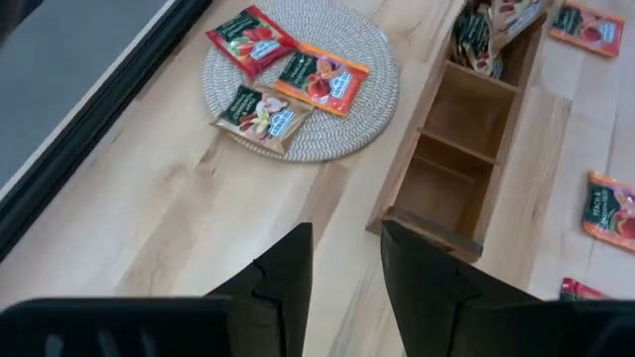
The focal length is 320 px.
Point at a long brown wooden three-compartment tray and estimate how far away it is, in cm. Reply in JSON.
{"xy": [440, 189], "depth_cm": 28.9}
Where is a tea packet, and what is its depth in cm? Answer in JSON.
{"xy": [265, 115], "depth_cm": 29.8}
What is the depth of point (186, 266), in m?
0.265
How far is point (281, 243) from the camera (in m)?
0.087
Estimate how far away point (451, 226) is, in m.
0.279
